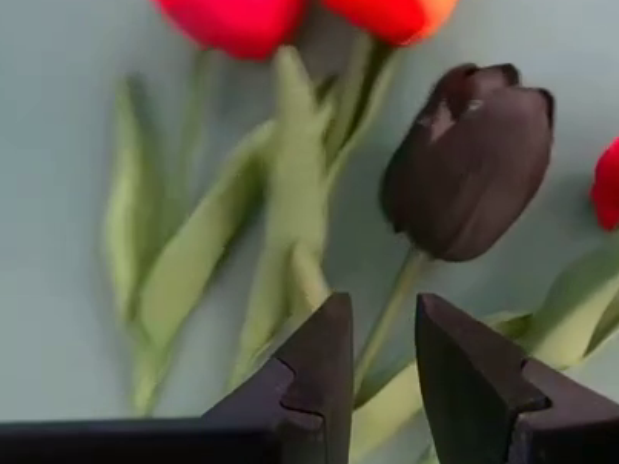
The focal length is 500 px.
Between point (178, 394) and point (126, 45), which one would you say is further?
point (178, 394)

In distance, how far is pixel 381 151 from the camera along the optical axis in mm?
138

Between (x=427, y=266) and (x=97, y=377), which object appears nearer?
(x=427, y=266)

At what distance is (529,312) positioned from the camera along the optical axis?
0.14m

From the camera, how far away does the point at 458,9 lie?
0.418 feet

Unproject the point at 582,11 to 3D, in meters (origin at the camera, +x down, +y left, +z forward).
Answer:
(-0.057, -0.071, 0.123)

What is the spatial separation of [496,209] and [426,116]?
1.05 inches

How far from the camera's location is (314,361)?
7.2 cm

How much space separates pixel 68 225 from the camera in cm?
15.9

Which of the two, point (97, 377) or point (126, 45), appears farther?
point (97, 377)

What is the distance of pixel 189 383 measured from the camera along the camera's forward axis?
165mm

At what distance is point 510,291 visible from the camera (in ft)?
0.47

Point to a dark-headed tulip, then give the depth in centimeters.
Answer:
(469, 160), 10.7 centimeters

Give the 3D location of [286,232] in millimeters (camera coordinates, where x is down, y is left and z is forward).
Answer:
(0, 5, 127)

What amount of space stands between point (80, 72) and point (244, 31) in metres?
0.06

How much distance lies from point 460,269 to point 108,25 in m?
0.12

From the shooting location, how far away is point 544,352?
4.80 inches

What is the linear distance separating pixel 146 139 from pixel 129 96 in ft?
0.04
